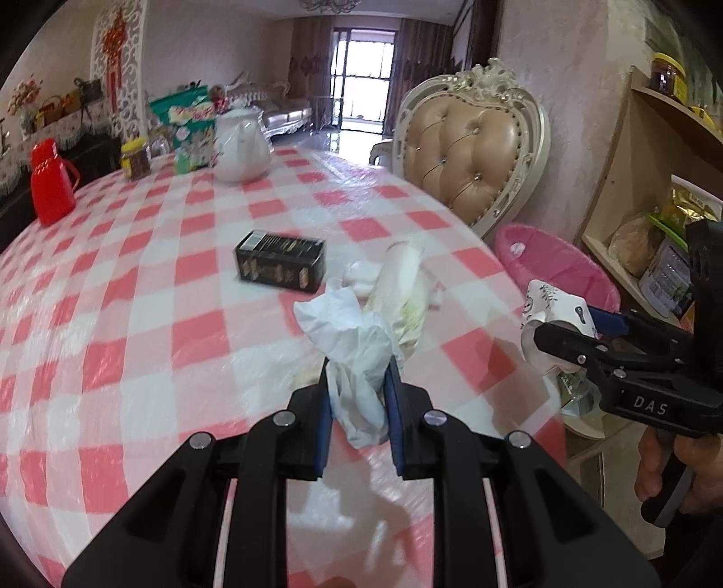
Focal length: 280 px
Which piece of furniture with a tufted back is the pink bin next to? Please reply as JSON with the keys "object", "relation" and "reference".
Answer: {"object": "pink bin", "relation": "next to", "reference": "chair"}
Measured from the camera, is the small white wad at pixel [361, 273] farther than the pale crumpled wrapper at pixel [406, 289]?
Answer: Yes
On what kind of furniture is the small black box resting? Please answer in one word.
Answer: Table
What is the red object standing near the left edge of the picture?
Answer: A red jug with a handle
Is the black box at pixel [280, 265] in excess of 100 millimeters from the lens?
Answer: Yes
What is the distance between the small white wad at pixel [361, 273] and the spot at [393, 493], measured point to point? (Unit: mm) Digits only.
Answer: 186
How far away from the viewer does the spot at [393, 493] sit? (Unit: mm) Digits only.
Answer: 143
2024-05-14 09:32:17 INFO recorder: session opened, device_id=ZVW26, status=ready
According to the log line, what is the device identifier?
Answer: The device identifier is ZVW26.
